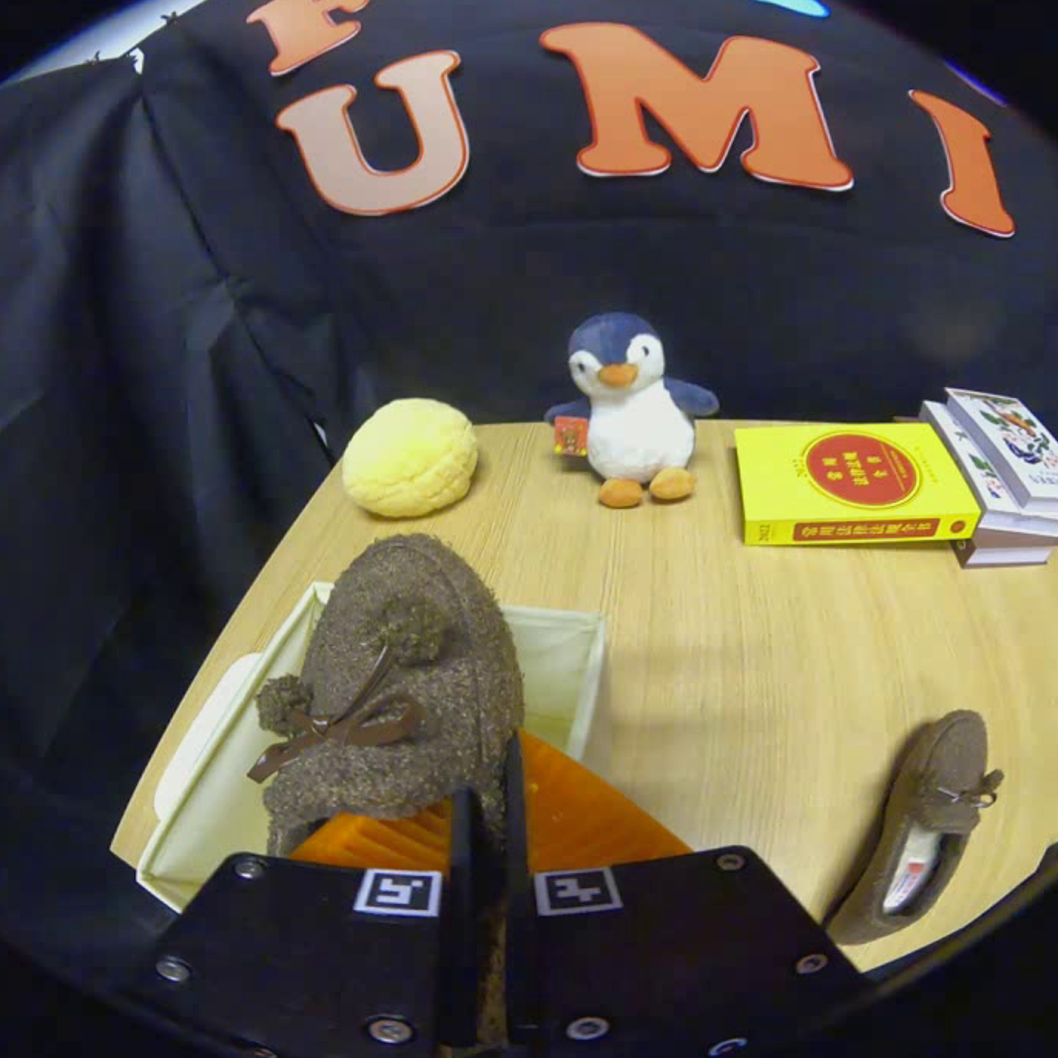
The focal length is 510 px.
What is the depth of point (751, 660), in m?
0.37
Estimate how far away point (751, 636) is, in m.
0.39
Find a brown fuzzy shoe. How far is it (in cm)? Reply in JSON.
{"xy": [400, 682], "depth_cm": 13.0}
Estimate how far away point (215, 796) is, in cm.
22.6
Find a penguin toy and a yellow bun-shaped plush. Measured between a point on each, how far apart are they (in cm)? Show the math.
Penguin toy: pixel (631, 414), depth ≈ 49.6 cm
Yellow bun-shaped plush: pixel (409, 458), depth ≈ 53.3 cm
Difference across the image ≈ 23.8 cm
Depth difference = 53.3 − 49.6 = 3.7 cm
Straight-line distance = √(difference across the image² + depth difference²) = √(23.8² + 3.7²) = 24.1 cm
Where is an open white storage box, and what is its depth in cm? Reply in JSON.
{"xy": [568, 659], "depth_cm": 27.0}
